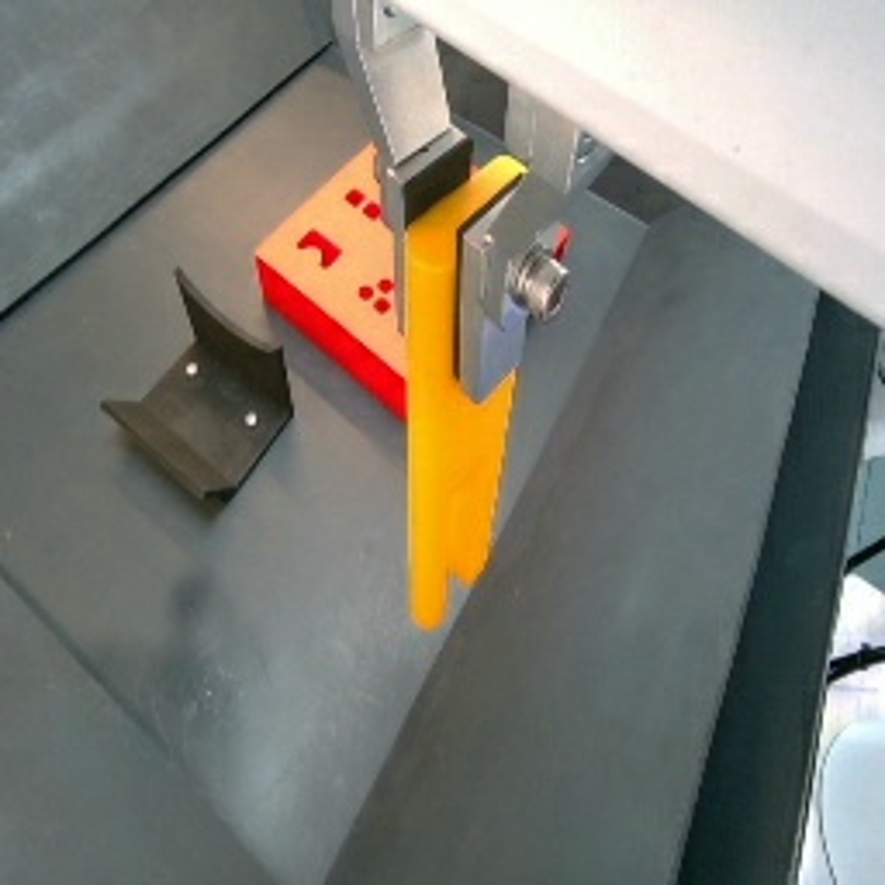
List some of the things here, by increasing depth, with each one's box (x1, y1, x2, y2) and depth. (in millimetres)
- black curved bracket: [100, 270, 294, 501]; 501 mm
- red block: [256, 145, 404, 418]; 519 mm

